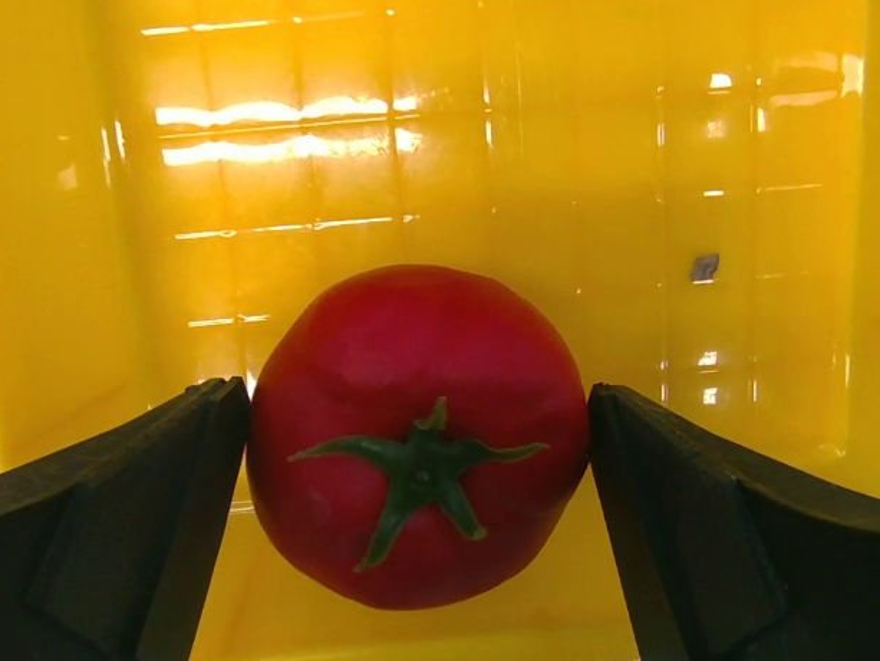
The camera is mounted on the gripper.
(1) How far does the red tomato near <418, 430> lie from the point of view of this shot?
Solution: About 121 millimeters.
